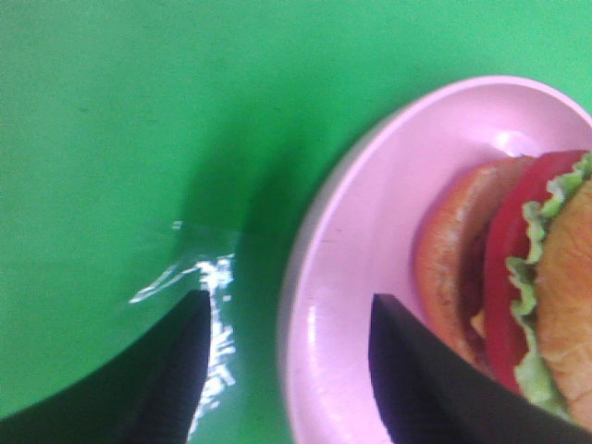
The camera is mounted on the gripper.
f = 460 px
how much left or right till im lined up with the pink plate near column 370, row 277
Answer in centimetres.
To be in line with the pink plate near column 370, row 277, the fingertips should slide 3.3 centimeters right.
Where along the depth axis is the pink plate near column 370, row 277, counting from the camera, in centimetres?
The depth of the pink plate near column 370, row 277 is 19.7 centimeters.
